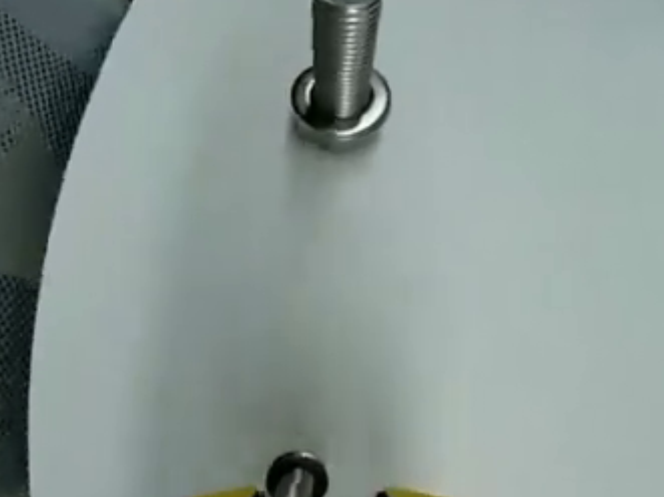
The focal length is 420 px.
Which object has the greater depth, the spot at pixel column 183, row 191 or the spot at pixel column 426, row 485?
the spot at pixel column 183, row 191
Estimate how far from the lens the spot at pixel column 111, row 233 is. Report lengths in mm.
approximately 156 mm
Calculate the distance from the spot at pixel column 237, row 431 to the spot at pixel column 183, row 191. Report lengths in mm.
approximately 95 mm
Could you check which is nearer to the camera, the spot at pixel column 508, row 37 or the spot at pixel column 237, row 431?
the spot at pixel column 237, row 431
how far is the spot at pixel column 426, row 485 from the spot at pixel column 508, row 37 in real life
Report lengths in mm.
approximately 218 mm
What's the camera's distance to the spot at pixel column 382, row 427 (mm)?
approximately 134 mm
